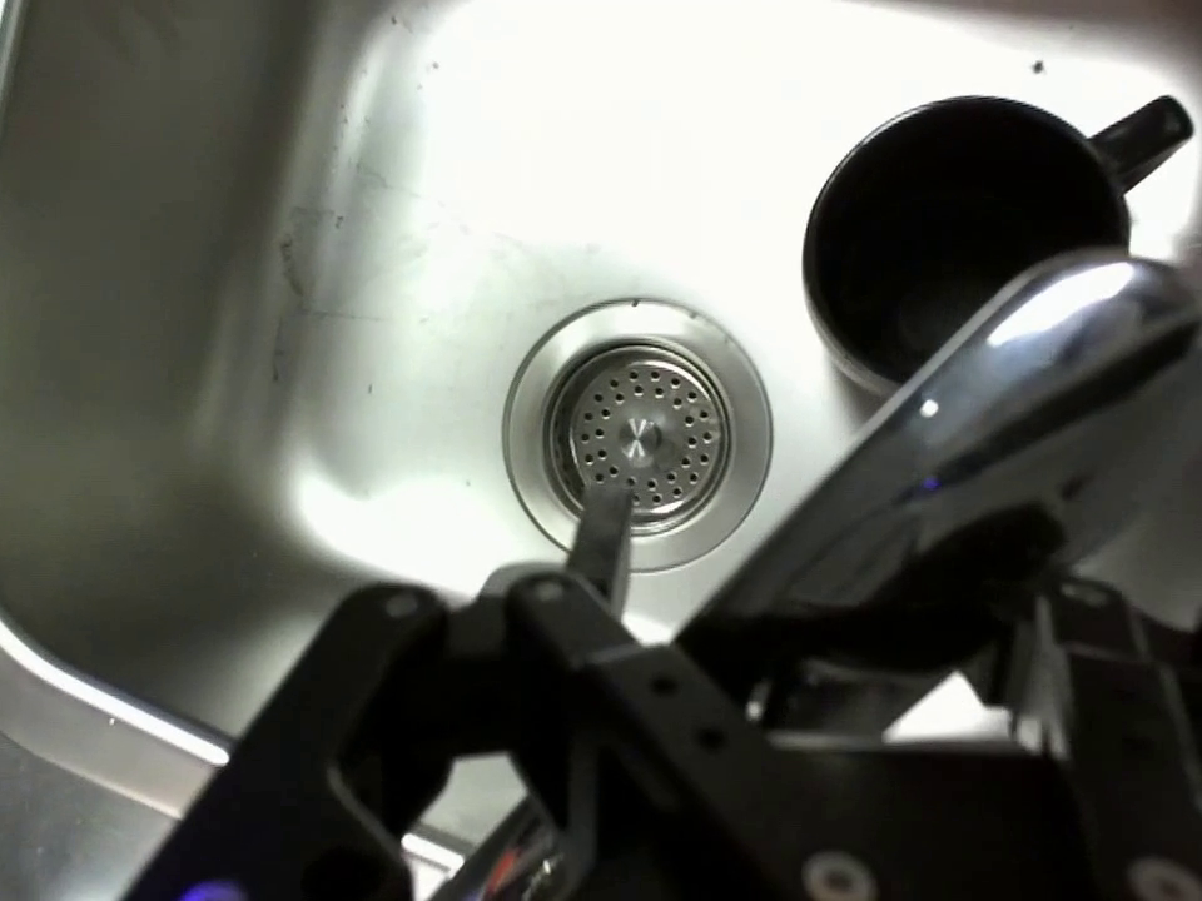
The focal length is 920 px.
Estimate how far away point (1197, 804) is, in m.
0.078
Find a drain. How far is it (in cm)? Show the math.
Position in the image: (639, 411)
Opposite edges: (511, 394), (767, 469)
Size in the image = √((767 - 511)² + (469 - 394)²) = 267 px
Physical size ≈ 11.9 cm
Distance from the camera = focal length · physical size / size in the image = 920 · 11.9 / 267 = 41.0 cm
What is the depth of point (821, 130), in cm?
37.7
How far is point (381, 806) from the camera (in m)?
0.111
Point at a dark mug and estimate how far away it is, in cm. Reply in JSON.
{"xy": [978, 189], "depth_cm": 29.3}
